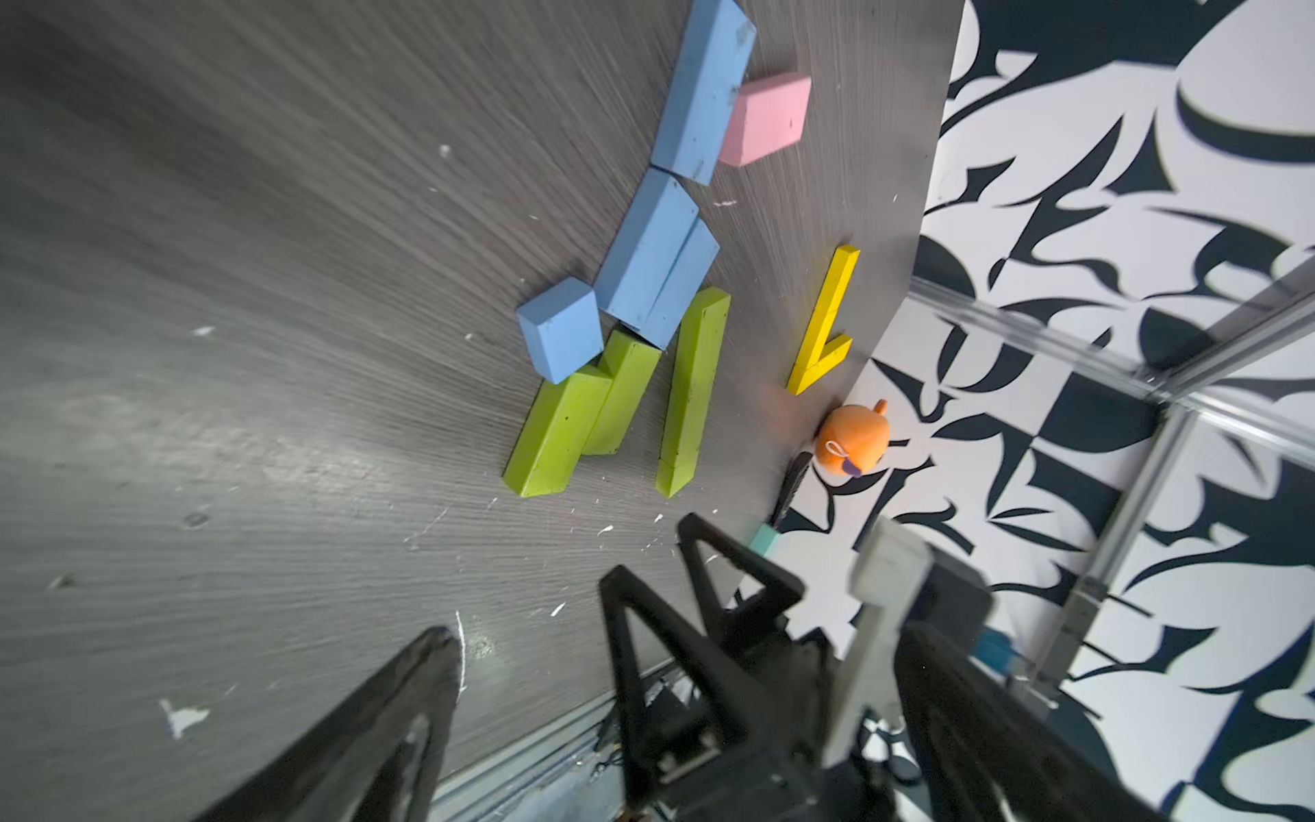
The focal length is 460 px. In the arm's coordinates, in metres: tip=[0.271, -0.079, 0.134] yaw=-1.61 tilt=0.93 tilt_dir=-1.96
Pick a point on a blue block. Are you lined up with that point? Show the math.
Blue block: at (719, 29)
Spot straight below the gripper: (382, 395)
Gap right in the picture ≈ 0.152 m
Gap up in the picture ≈ 0.079 m
Picture right, in the arm's axes = (cos(yaw), sin(yaw)) = (cos(-1.61), sin(-1.61)) = (-0.039, -0.999)
Picture up, in the arm's axes = (-sin(yaw), cos(yaw)) = (0.999, -0.039)
Move = gap right · picture right + gap up · picture up = 0.152 · (-0.039, -0.999) + 0.079 · (0.999, -0.039) = (0.073, -0.155) m
Target = tip + move = (0.271, -0.079) + (0.073, -0.155) = (0.344, -0.234) m
Length of the move = √(0.073² + (-0.155)²) = 0.171 m
Lined up (within 0.02 m)? 0.171 ≥ 0.02, so no
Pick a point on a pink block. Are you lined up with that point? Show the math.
Pink block: at (764, 129)
Spot straight below the gripper: (382, 395)
Gap right in the picture ≈ 0.198 m
Gap up in the picture ≈ 0.038 m
Picture right, in the arm's axes = (cos(yaw), sin(yaw)) = (cos(-1.61), sin(-1.61)) = (-0.039, -0.999)
Picture up, in the arm's axes = (-sin(yaw), cos(yaw)) = (0.999, -0.039)
Move = gap right · picture right + gap up · picture up = 0.198 · (-0.039, -0.999) + 0.038 · (0.999, -0.039) = (0.030, -0.199) m
Target = tip + move = (0.271, -0.079) + (0.030, -0.199) = (0.301, -0.278) m
Length of the move = √(0.030² + (-0.199)²) = 0.201 m
Lined up (within 0.02 m)? 0.201 ≥ 0.02, so no
